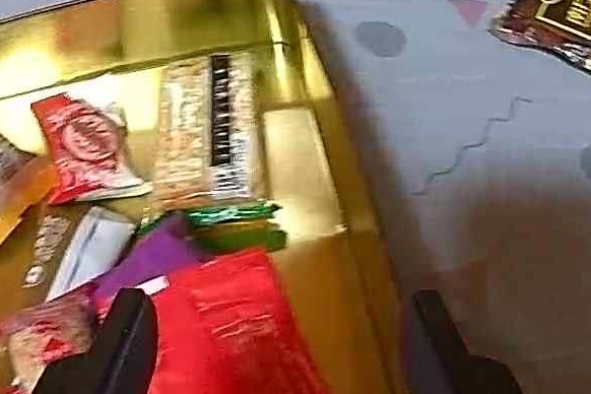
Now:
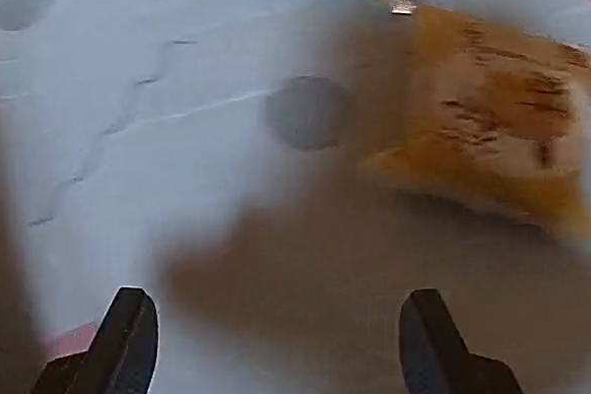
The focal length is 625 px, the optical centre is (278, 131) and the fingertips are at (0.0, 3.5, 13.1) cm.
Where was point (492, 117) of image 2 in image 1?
out of view
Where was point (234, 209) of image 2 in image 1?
[561, 216]
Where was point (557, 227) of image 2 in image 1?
out of view
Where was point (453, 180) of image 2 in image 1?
out of view
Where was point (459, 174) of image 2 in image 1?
out of view
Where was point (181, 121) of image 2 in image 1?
[523, 151]
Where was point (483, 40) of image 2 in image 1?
out of view
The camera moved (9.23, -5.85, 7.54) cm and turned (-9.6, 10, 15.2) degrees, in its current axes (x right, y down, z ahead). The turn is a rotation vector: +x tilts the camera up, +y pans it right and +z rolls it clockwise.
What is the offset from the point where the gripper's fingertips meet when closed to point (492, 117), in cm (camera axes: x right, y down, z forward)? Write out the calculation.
Same point in image 1: out of view, so can't triangulate
Estimated depth ≈ 17.6 cm
Right of the camera ≈ 6.3 cm
Down from the camera ≈ -0.4 cm
From the fingertips = (right, down, depth) - fingertips = (6.3, -0.4, 17.6) - (0.0, 3.5, 13.1) = (6.3, -3.9, 4.5) cm
Between the fingers? no
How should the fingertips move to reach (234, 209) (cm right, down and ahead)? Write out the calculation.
Same point in image 1: (561, 216)
Lens distortion: too large to triangulate
Estimated depth ≈ 19.4 cm
Right of the camera = (x - centre x) * depth / focal length = (234 - 278) * 19.4 / 625 = -1.4 cm
Down from the camera = (y - centre y) * depth / focal length = (209 - 131) * 19.4 / 625 = 2.4 cm
From the fingertips = (right, down, depth) - fingertips = (-1.4, 2.4, 19.4) - (0.0, 3.5, 13.1) = (-1.4, -1.1, 6.3) cm
Between the fingers? no
